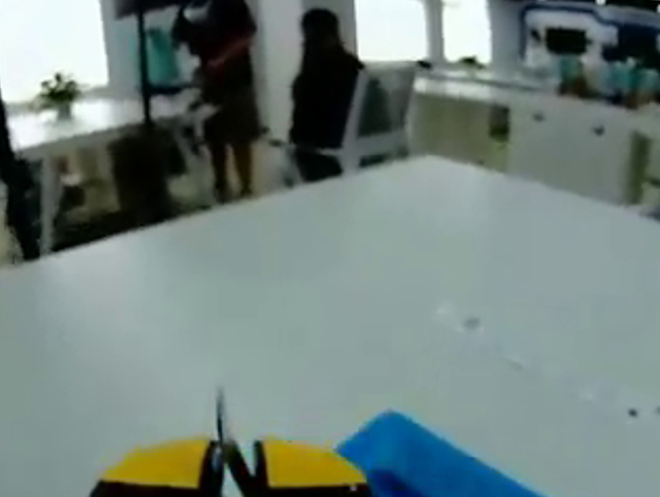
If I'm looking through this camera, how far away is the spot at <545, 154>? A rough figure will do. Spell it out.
Two hundred thirty-six centimetres

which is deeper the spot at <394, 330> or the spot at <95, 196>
The spot at <95, 196>

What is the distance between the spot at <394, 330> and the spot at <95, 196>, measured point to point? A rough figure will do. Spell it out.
Two hundred seventy-six centimetres

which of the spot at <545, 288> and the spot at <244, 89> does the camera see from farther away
The spot at <244, 89>

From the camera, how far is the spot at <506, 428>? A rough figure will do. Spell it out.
Thirty-two centimetres

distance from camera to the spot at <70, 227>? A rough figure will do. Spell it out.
Two hundred eight centimetres

